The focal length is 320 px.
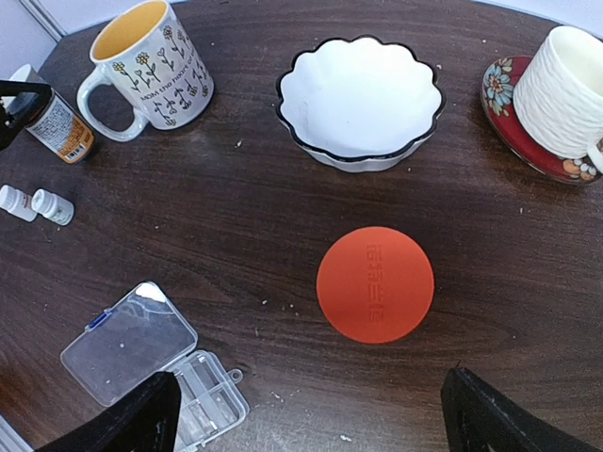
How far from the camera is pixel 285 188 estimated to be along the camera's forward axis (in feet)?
0.897

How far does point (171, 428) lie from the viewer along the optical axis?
0.289 feet

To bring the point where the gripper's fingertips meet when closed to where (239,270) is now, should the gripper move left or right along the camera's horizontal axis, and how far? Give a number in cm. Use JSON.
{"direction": "left", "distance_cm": 5.6}

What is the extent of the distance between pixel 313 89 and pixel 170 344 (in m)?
0.256

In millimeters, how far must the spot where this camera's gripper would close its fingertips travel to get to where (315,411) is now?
147

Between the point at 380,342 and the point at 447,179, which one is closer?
the point at 380,342

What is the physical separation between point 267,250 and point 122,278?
0.497 ft

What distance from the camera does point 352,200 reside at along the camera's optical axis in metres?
0.260

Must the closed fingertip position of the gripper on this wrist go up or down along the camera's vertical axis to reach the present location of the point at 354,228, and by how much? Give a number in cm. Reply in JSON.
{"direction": "up", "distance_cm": 5.1}

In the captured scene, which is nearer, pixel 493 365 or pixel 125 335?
pixel 493 365

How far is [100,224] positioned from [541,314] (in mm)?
430

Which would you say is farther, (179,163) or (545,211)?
(179,163)

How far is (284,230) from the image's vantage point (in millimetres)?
262

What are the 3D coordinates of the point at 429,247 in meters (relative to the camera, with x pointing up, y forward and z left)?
(-0.018, 0.237, -0.096)

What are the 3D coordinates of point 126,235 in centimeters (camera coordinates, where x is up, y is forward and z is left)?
(-1.2, 28.7, 18.0)

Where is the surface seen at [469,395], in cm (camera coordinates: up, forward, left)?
(-5.2, 7.8, -4.9)

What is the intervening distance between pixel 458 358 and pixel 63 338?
38.3cm

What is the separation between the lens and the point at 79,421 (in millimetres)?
230

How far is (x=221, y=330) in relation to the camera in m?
0.242

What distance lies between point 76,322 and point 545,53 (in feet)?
1.671

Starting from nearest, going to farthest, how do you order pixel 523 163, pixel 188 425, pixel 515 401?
pixel 515 401 < pixel 188 425 < pixel 523 163

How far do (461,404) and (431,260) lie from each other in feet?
0.528

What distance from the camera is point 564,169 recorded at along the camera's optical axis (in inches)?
8.79

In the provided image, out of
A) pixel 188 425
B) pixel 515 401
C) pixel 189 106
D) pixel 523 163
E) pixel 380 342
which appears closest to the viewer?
pixel 380 342

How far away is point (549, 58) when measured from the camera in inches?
7.11

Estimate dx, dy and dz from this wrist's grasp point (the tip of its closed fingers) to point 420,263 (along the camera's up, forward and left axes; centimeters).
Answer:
(3.7, 4.0, -4.8)

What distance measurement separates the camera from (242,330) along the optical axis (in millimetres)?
240
